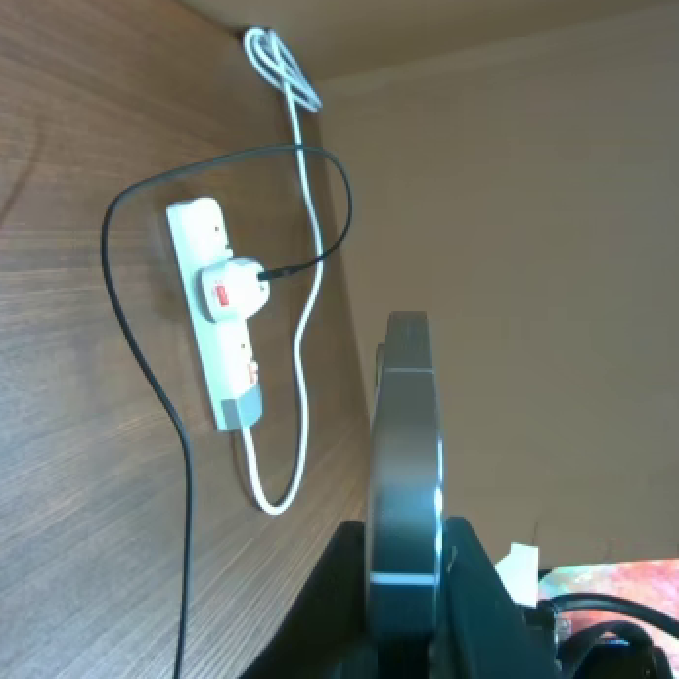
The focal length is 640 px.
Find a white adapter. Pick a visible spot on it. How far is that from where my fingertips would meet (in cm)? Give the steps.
Where the fingertips would meet: pixel (396, 552), depth ≈ 9.5 cm
White adapter: pixel (226, 290), depth ≈ 51.1 cm
Ahead = object depth - fingertip depth = 51.1 - 9.5 = 41.6 cm
Right of the fingertips ≈ -14.1 cm
Down from the fingertips ≈ -6.4 cm
Straight-line distance = √(ahead² + right² + down²) = √(41.6² + (-14.1)² + (-6.4)²) = 44.4 cm
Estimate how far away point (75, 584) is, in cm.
38.0
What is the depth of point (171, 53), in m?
0.558
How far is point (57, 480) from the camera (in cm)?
37.7
